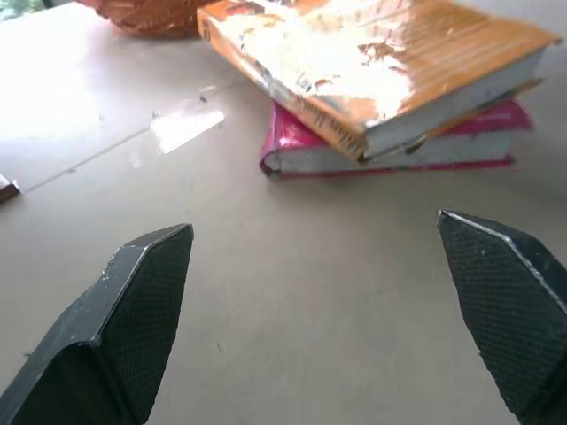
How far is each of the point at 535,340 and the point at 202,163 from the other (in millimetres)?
206

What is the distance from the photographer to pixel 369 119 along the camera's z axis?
0.168 metres

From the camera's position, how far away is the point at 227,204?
0.677ft

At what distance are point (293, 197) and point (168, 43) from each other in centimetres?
27.6

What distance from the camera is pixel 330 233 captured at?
7.33 inches

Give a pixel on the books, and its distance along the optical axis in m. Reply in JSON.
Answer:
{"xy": [382, 81], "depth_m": 0.189}

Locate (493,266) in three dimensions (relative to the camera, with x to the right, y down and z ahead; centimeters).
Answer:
(4.6, 1.2, 7.6)

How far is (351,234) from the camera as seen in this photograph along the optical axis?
0.185 metres

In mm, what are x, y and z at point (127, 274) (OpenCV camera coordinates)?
(-30, 12, 67)

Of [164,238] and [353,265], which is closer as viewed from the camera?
[164,238]

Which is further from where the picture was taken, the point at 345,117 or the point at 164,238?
the point at 345,117

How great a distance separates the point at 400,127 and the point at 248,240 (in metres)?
0.097

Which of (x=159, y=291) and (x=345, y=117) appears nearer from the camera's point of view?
(x=159, y=291)

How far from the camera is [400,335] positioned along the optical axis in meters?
0.144

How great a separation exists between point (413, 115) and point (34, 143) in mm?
276

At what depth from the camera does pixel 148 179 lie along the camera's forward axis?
0.747ft

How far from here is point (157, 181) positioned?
0.225 meters

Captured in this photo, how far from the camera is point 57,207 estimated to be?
0.714 feet
